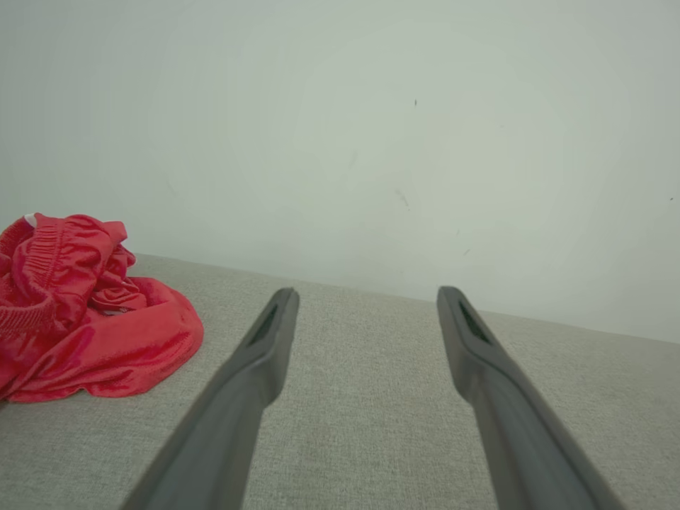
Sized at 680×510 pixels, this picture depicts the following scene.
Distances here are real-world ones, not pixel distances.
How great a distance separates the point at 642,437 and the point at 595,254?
513 mm

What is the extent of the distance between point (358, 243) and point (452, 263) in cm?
19.6

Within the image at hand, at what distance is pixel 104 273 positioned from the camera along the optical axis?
10.73 inches

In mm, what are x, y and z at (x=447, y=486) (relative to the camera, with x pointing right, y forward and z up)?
(66, 215, -144)

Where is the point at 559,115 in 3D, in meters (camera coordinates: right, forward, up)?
(0.383, 0.583, 0.243)

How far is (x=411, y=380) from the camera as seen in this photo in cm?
29.3

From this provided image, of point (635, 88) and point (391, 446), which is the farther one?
point (635, 88)

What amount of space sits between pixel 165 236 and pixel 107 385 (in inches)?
19.13

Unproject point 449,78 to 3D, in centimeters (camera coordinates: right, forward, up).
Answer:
(17.9, 56.1, 29.0)

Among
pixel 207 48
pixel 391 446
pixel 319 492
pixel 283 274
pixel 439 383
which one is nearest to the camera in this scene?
pixel 319 492

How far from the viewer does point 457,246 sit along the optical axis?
685 millimetres

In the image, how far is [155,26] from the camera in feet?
1.729

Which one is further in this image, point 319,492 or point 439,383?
point 439,383

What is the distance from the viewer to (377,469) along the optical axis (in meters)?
0.217

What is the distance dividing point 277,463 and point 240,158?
1.687 feet

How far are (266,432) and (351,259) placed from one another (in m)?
0.484

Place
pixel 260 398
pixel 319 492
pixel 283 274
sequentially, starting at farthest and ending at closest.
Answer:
pixel 283 274 > pixel 319 492 > pixel 260 398

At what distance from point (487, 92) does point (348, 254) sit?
1.241 ft

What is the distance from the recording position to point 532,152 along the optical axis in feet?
1.995

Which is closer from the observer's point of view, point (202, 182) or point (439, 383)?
point (439, 383)

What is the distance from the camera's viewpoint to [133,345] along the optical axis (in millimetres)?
246

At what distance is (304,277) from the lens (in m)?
0.709

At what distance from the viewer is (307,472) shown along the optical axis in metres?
0.209
